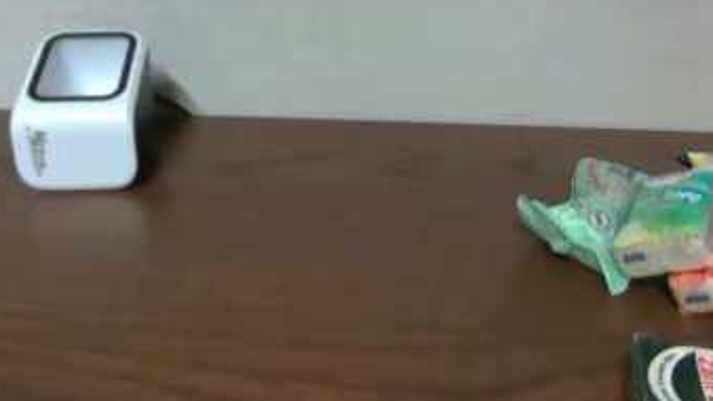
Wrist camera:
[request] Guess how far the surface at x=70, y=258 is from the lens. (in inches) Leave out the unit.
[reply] 16.8
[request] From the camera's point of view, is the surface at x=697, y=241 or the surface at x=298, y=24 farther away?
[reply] surface at x=298, y=24
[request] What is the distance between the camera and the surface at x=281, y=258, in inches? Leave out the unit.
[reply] 17.0
